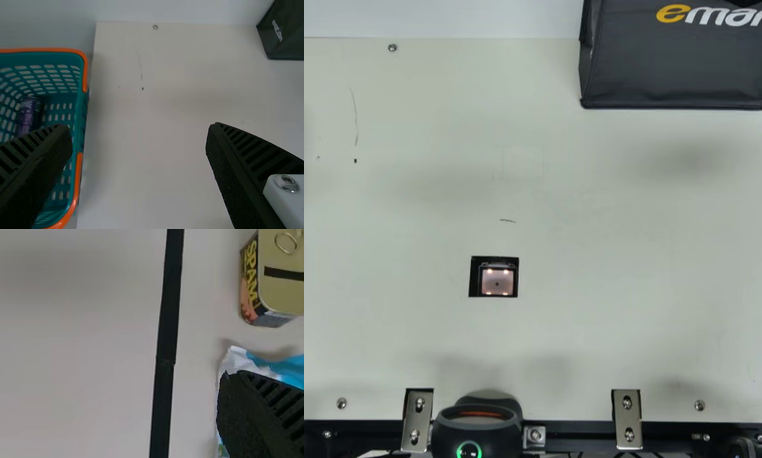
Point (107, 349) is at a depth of 0.368 meters.
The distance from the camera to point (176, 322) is 0.389 meters.
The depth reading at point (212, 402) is 0.374 meters.
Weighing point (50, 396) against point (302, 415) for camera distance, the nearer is point (302, 415).
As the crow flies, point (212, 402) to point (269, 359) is 0.076 meters.
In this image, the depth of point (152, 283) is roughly 0.396 meters.
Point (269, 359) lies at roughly 0.398 meters from the camera.
